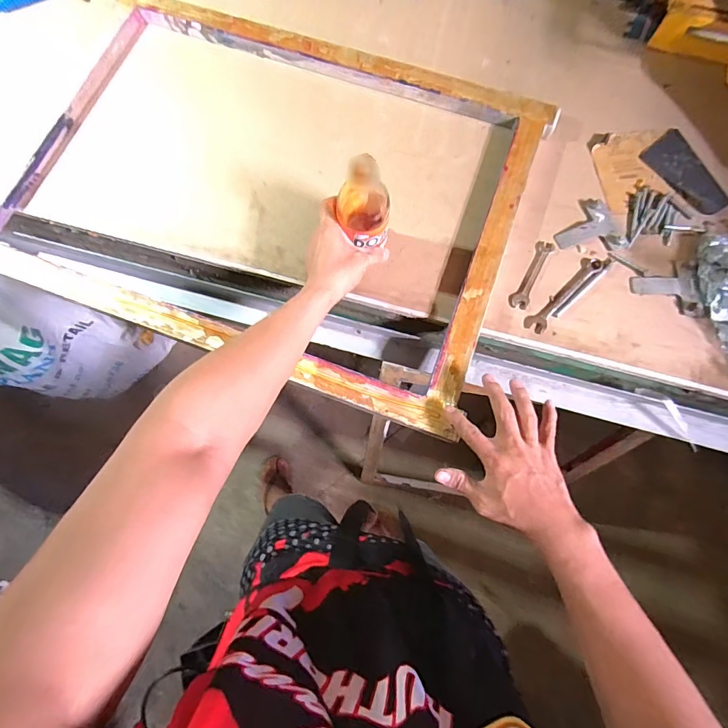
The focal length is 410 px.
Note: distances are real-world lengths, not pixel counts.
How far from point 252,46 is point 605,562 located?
860mm

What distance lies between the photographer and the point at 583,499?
1275 mm

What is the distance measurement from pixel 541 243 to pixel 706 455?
1.346m

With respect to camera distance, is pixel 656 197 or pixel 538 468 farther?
pixel 656 197

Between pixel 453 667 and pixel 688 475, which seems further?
pixel 688 475

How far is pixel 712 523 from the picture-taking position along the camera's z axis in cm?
148.0

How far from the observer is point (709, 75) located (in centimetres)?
63.1

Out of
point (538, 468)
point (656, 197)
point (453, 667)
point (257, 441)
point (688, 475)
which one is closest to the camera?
point (453, 667)

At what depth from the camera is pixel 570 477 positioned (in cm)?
98.9

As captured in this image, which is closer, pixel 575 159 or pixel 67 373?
pixel 575 159

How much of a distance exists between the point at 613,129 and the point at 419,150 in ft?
1.002

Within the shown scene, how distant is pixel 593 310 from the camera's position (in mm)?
567

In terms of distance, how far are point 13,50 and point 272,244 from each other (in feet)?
2.002

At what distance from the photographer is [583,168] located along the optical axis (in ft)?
2.050

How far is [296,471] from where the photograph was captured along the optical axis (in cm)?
139.2

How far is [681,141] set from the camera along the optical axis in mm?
626

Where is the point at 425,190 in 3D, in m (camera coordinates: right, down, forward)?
(0.092, -0.263, 0.620)

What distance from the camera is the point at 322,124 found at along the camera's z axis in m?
0.634

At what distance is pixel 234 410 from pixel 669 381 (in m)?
0.550

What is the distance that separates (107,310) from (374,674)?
0.518 metres

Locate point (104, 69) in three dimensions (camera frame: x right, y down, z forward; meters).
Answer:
(-0.417, -0.472, 0.642)

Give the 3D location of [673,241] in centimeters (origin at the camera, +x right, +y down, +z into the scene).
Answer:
(43.8, -17.5, 59.1)

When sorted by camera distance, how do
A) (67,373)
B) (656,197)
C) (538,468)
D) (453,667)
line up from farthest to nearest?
1. (67,373)
2. (656,197)
3. (538,468)
4. (453,667)
